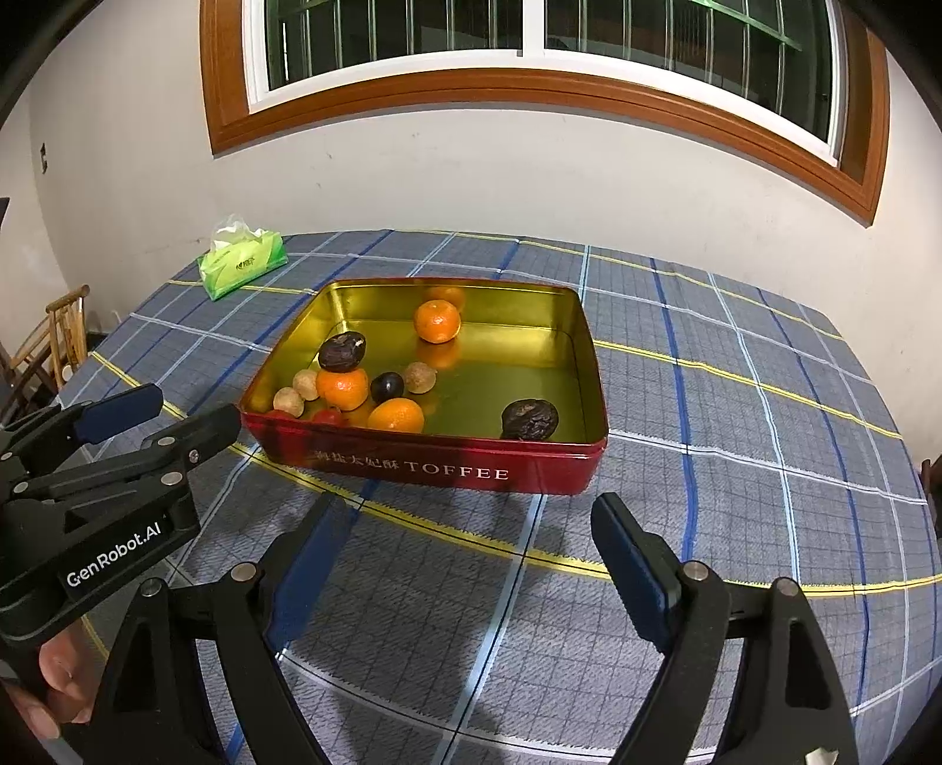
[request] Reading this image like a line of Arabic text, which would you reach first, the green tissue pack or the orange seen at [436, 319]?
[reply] the orange
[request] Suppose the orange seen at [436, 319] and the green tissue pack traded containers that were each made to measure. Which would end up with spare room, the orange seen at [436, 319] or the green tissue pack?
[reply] the orange
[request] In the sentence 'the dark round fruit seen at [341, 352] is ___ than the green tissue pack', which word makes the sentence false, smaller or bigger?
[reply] bigger
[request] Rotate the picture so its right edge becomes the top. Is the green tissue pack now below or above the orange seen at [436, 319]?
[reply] below
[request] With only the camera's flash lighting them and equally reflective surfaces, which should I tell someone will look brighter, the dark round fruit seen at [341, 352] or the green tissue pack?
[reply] the dark round fruit
